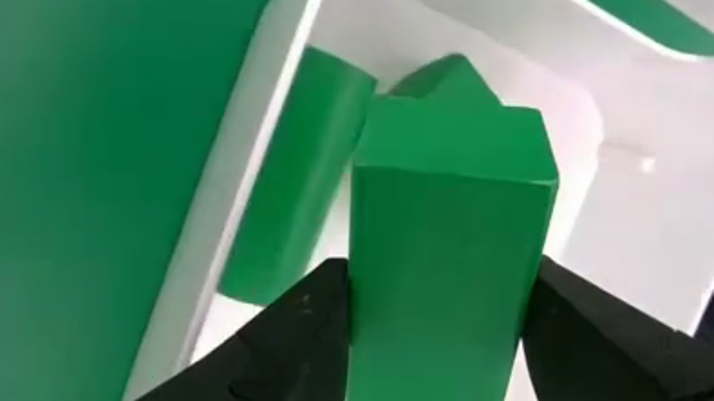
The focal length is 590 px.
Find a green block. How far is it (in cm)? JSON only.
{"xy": [454, 170], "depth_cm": 8.5}
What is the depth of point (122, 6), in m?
0.149
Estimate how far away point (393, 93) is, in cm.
17.3
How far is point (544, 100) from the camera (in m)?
0.196
